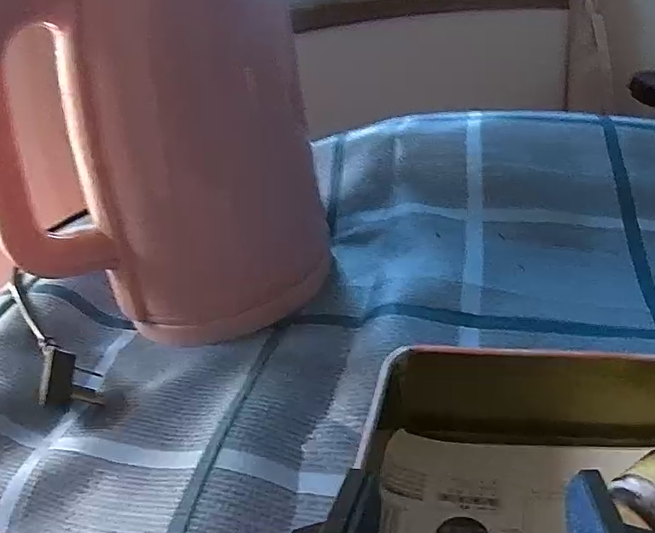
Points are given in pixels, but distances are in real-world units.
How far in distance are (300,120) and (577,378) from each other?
204 mm

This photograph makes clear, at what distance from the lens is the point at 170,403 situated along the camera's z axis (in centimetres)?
23.8

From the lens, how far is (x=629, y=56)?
212.0 cm

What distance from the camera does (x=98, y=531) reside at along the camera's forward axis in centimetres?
17.8

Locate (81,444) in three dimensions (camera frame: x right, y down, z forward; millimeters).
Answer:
(-122, 77, 221)

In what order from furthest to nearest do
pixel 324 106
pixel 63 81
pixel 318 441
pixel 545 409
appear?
pixel 324 106 → pixel 63 81 → pixel 318 441 → pixel 545 409

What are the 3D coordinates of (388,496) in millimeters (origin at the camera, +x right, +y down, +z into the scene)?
(19, 78, 167)

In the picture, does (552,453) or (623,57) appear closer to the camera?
(552,453)

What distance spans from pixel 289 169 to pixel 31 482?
0.20m

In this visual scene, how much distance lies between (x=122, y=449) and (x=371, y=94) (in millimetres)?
1288

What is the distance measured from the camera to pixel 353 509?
0.310 ft

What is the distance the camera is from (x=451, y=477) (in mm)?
173

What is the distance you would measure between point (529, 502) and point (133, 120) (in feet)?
0.77

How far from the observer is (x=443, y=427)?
0.622ft

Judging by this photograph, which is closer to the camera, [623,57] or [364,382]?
[364,382]

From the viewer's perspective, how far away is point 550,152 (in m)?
0.34

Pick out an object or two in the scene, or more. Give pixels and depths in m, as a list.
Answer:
- cloth (549, 236): 0.305 m
- kettle (181, 125): 0.238 m
- tin (593, 395): 0.164 m

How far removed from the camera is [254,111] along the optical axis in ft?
0.83
